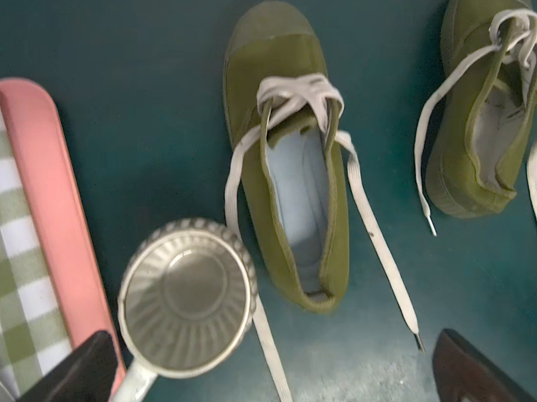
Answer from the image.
Query: In a Cartesian frame with y pointing up over the image, would subtracting the y of the shoe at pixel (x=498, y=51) from the y of the insole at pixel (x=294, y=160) give a positive or negative number?
Result: negative
Query: If only the right half of the picture were kept, would the shoe be cropped out?
Result: no
Query: If the arm reached for the image centre instead of the shoe, which way would it need to shift to reach the shoe, left or right?
Result: right
